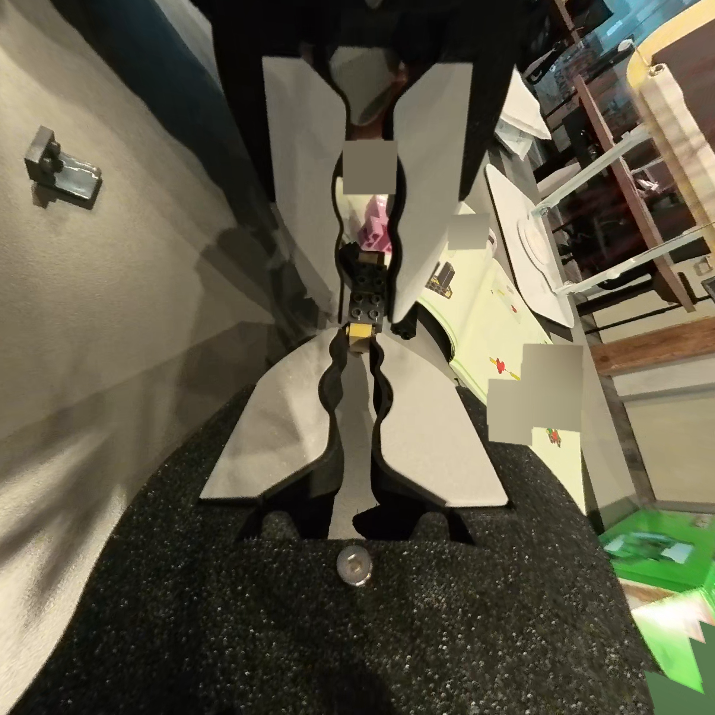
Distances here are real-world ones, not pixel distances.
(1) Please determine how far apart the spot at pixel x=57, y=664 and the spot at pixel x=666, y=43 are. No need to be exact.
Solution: Roughly 61 centimetres.
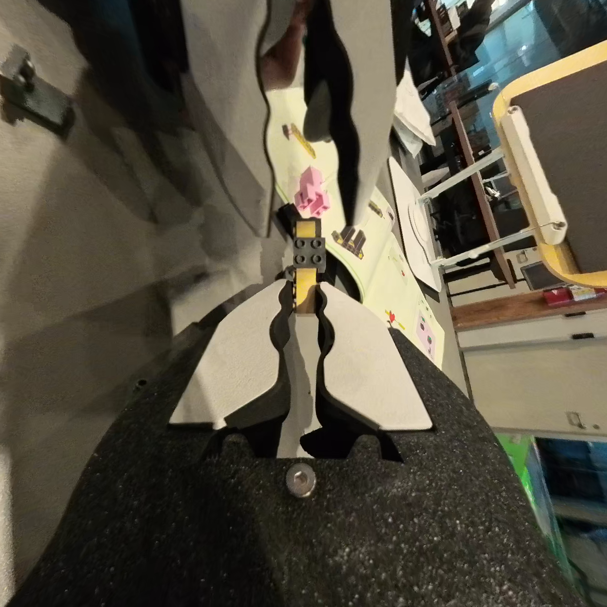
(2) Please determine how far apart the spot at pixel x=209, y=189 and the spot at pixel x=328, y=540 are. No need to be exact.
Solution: Roughly 16 centimetres.
